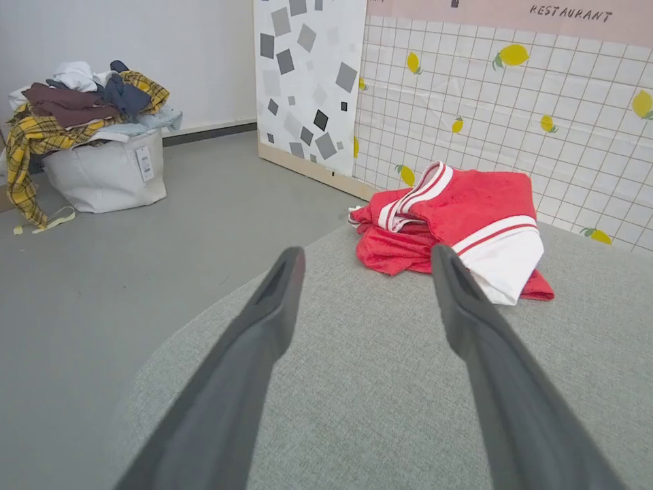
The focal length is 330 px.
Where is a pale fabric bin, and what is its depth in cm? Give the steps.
Pixel: (94, 172)
Endpoints: (102, 145), (116, 210)
Span in pixels = sqrt((116 - 102)**2 + (210 - 145)**2) = 66 px
Real span ~ 23.1 cm
Distance from the camera = focal length * real span / span in pixels = 330 * 23.1 / 66 = 115.5 cm
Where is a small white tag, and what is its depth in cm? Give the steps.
Pixel: (143, 155)
Endpoints: (140, 147), (149, 179)
Span in pixels = sqrt((149 - 140)**2 + (179 - 147)**2) = 33 px
Real span ~ 11.2 cm
Distance from the camera = focal length * real span / span in pixels = 330 * 11.2 / 33 = 112.0 cm
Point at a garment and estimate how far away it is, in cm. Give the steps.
Pixel: (466, 209)
Endpoints: (349, 216), (541, 243)
Span in pixels = sqrt((541 - 349)**2 + (243 - 216)**2) = 194 px
Real span ~ 21.4 cm
Distance from the camera = focal length * real span / span in pixels = 330 * 21.4 / 194 = 36.4 cm
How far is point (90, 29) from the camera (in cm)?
128.4
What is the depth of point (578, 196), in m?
0.875
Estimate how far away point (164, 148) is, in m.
1.735
